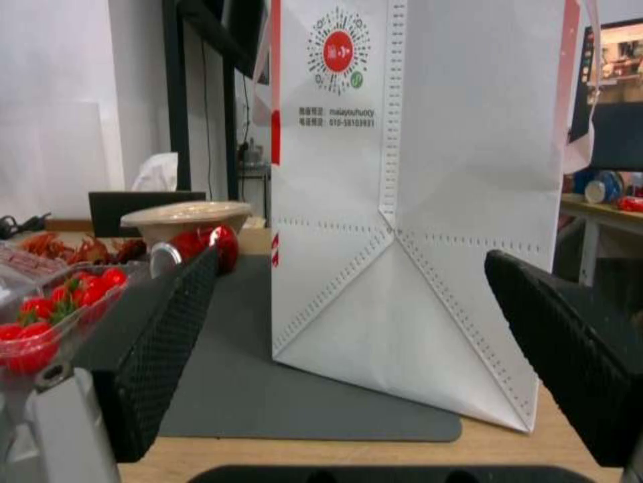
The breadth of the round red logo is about 2 cm.
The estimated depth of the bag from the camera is 22 cm.
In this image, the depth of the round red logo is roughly 23 cm.
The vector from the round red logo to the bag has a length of 10 cm.
